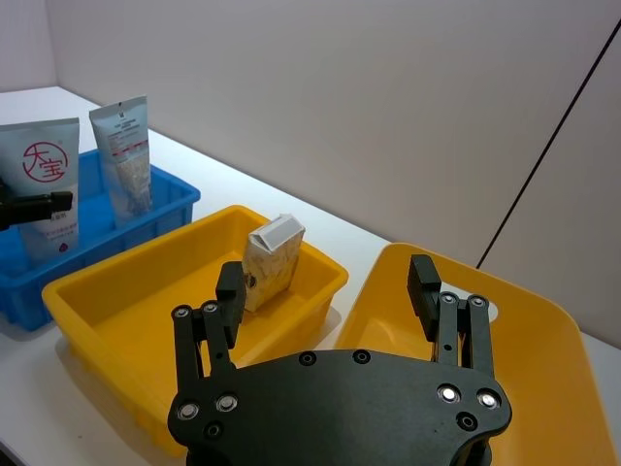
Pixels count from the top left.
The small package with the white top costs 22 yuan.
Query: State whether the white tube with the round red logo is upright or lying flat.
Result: upright
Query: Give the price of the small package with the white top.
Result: 22 yuan
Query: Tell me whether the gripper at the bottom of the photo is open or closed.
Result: open
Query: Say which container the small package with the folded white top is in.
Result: The small package is in the middle yellow bin.
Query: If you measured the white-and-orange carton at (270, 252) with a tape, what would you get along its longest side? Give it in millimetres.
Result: close to 110mm
